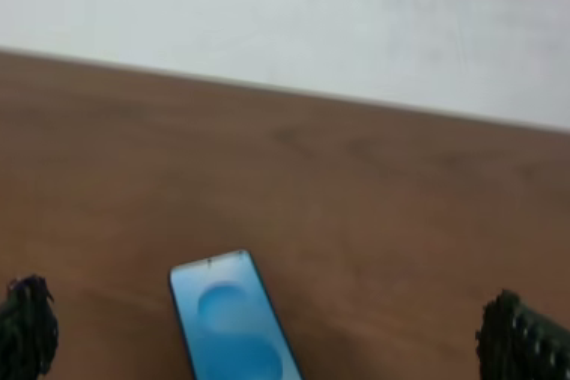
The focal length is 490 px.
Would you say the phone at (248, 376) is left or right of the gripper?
left
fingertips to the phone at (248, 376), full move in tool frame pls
1.3 centimeters left; 23.0 centimeters down; 17.5 centimeters forward
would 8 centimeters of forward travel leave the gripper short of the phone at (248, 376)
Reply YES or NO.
YES
